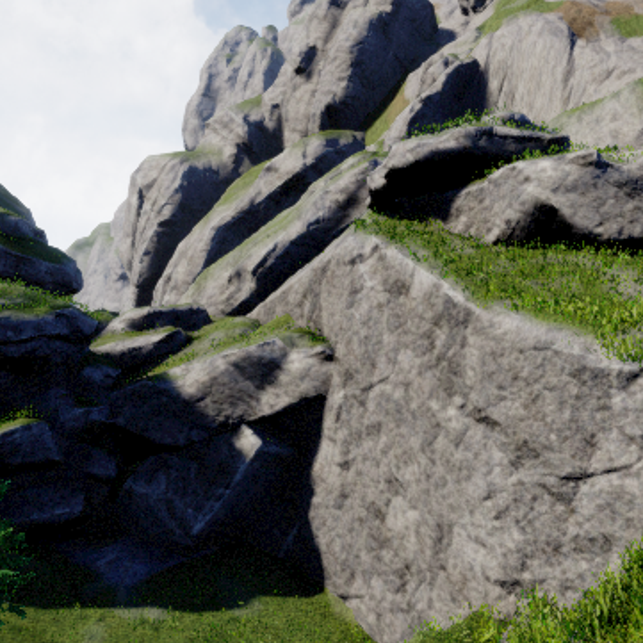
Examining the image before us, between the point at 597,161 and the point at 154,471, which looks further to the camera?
the point at 154,471

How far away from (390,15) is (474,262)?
5524 centimetres

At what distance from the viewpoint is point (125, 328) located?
111 feet

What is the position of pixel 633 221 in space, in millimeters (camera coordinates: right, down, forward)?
(13400, -4316, 24861)

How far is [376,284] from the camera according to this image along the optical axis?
85.5ft

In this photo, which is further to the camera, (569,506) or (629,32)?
(629,32)

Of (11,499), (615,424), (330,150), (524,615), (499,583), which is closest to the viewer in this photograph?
(615,424)

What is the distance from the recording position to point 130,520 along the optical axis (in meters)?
32.0

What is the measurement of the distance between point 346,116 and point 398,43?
11.9 meters

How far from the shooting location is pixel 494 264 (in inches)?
929

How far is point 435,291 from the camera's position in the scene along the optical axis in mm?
22851

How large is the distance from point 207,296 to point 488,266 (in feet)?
73.3

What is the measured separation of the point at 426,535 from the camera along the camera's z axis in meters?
22.4

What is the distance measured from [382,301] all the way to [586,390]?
35.0 feet

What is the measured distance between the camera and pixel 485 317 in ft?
67.6

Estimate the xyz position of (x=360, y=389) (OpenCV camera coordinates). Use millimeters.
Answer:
(1825, 3171, 26985)

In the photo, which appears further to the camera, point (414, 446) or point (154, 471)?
point (154, 471)

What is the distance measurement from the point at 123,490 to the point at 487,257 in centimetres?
2301

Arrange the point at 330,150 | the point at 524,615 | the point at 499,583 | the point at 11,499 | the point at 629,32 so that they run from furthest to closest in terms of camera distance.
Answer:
the point at 330,150 > the point at 629,32 > the point at 11,499 > the point at 499,583 > the point at 524,615

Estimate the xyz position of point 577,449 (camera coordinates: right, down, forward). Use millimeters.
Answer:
(7528, 3758, 17035)

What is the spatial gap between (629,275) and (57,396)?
24.9 meters

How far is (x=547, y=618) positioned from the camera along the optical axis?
16.7 meters

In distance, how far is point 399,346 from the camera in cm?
2478
